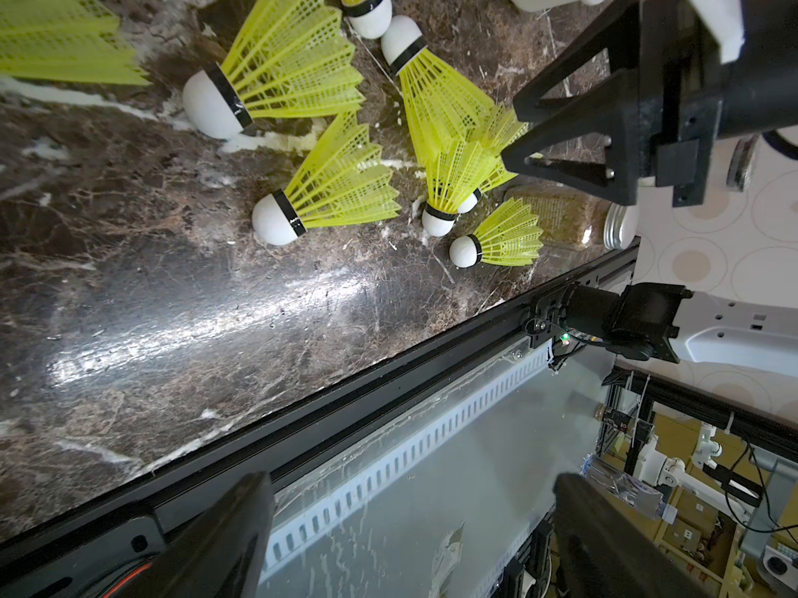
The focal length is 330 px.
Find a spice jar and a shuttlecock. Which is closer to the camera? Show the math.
Spice jar: pixel (580, 221), depth ~ 29.8 cm
Shuttlecock: pixel (288, 73), depth ~ 15.2 cm
Comparison: 15.2 < 29.8
Closer: shuttlecock
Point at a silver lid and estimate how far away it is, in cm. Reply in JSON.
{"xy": [623, 215], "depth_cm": 27.8}
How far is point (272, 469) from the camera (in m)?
0.244
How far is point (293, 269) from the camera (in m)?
0.219
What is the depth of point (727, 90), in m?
0.146
